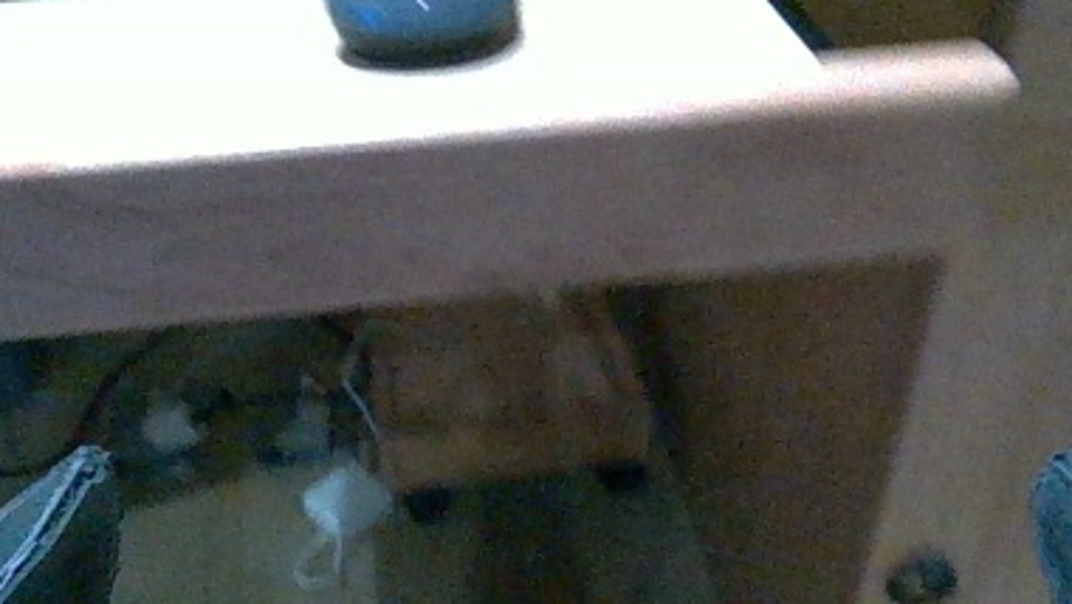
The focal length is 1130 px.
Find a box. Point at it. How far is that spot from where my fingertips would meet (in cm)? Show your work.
Where the fingertips would meet: pixel (563, 494), depth ≈ 10.0 cm
Box: pixel (489, 385), depth ≈ 107.4 cm
Forward = object depth - fingertip depth = 107.4 - 10.0 = 97.4 cm
Right of the fingertips ≈ 0.6 cm
Down from the fingertips ≈ 11.4 cm
Distance = sqrt(forward^2 + right^2 + down^2) = sqrt(97.4^2 + 0.6^2 + 11.4^2) = 98.1 cm
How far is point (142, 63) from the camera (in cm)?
31.3
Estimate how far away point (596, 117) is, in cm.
25.4
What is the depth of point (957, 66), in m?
0.262
